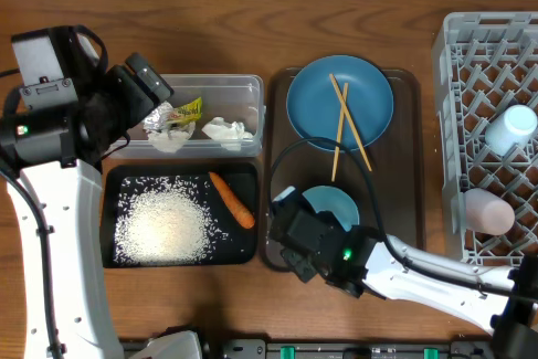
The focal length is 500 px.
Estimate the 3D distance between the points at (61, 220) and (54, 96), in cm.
13.8
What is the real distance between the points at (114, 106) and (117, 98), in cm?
2.0
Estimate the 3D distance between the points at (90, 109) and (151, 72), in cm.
16.3
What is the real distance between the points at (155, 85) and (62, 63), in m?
0.143
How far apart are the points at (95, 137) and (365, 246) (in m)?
0.320
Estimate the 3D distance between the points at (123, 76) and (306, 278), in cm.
38.9
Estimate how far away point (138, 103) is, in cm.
61.2
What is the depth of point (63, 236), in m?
0.412
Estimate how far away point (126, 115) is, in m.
0.598
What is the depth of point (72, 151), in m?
0.432
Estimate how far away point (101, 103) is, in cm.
54.7
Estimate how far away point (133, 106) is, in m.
0.613
